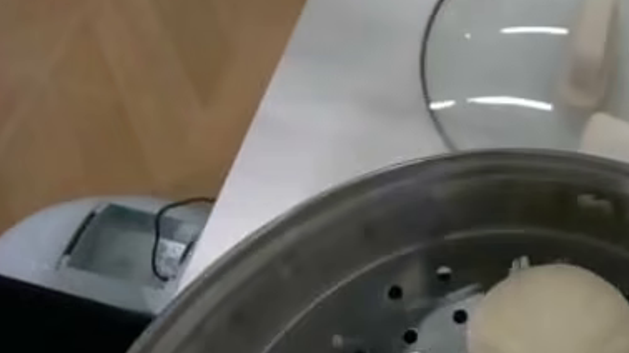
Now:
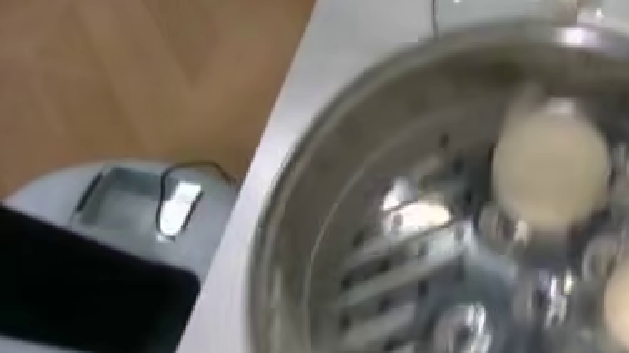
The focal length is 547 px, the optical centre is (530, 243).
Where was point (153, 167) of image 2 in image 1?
[150, 205]
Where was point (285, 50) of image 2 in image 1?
hidden
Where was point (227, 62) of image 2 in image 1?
[240, 82]
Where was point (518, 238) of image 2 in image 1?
out of view
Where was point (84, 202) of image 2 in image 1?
[74, 243]
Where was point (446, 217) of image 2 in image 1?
out of view
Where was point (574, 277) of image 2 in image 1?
out of view
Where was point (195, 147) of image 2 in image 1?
[204, 173]
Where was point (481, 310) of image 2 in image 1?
out of view
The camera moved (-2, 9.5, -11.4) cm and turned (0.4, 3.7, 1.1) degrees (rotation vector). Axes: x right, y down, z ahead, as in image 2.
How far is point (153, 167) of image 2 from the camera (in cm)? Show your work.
Match in image 1: (150, 205)
Lens distortion: small
Without the rotation = (150, 205) rotated by (-0.4, -3.7, -1.1) degrees = (95, 215)
Disparity in x = 95 - 153 = -58 px
Pixels from centre = 95 - 530 = -435 px
Depth = (focal length · move right - pixels from centre · move ahead) / disparity = (547 · (-2) - (-435) · (-11.4)) / (-58) = (-1094 - 4959) / (-58) = -6053 / (-58) = 104.4 cm
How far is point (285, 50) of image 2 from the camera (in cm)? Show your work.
Match in image 1: hidden, so can't triangulate
Depth ≈ 141.2 cm
